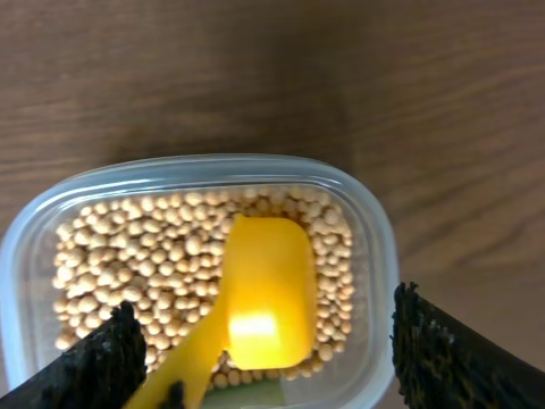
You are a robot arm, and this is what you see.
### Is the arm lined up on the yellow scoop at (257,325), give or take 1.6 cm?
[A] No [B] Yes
[A]

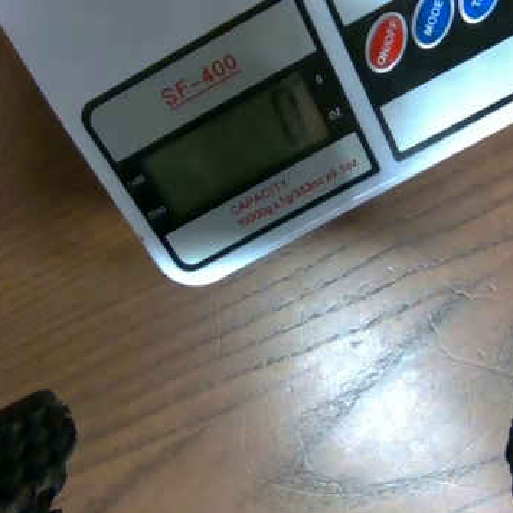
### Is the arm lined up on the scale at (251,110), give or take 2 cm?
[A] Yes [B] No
[B]

